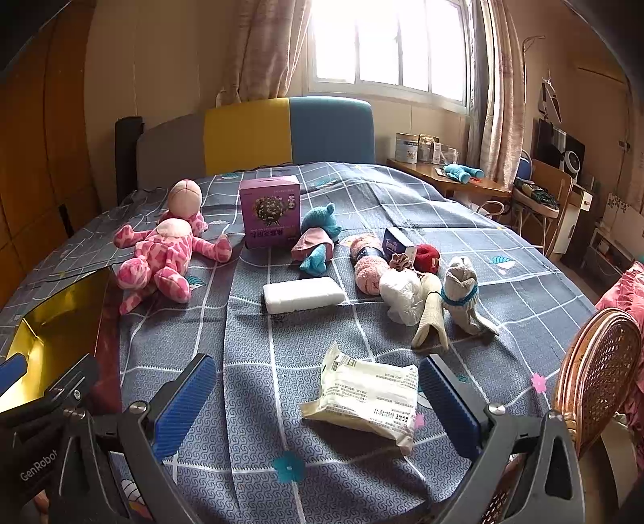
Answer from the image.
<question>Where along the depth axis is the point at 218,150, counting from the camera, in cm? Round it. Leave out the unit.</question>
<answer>88</answer>
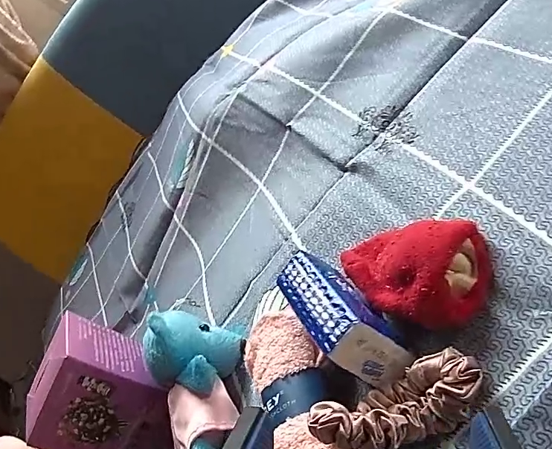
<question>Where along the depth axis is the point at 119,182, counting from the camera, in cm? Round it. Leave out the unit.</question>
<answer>89</answer>
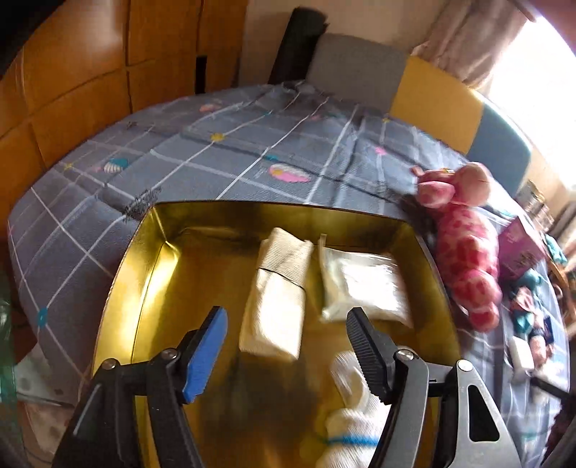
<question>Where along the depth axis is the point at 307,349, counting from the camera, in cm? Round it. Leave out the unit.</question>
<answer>17</answer>
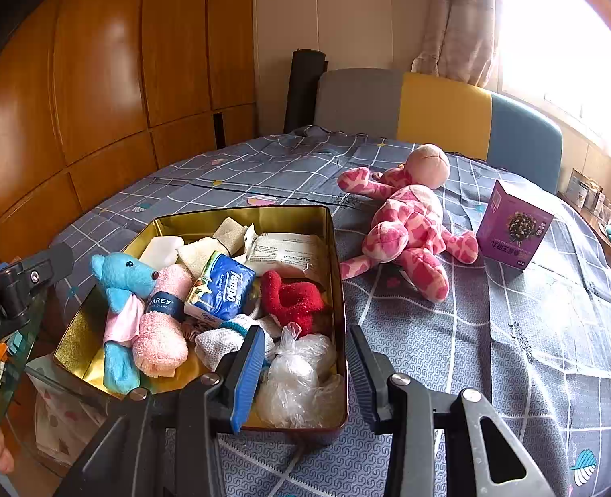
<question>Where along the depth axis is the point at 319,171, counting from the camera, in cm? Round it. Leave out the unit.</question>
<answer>57</answer>
